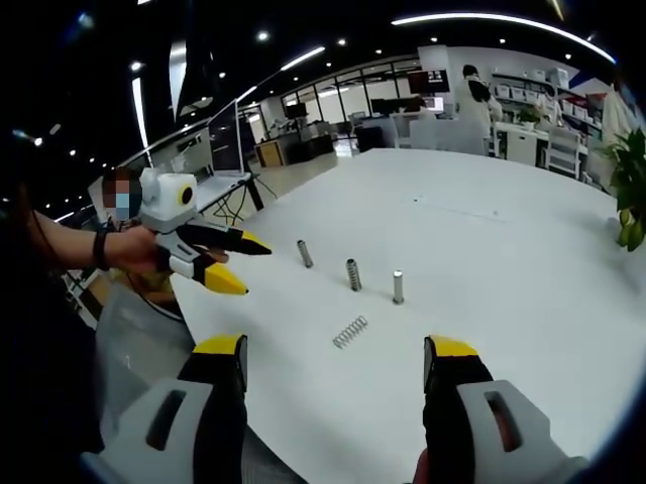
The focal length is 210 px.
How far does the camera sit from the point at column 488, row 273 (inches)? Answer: around 11.3in
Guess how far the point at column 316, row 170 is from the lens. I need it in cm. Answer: around 374.1cm
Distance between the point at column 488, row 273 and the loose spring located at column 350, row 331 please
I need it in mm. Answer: around 246mm
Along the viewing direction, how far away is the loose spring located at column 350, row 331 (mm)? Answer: around 279mm
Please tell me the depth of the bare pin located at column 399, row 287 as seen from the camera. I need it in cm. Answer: around 27.7cm
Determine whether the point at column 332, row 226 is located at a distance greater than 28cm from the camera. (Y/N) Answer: Y
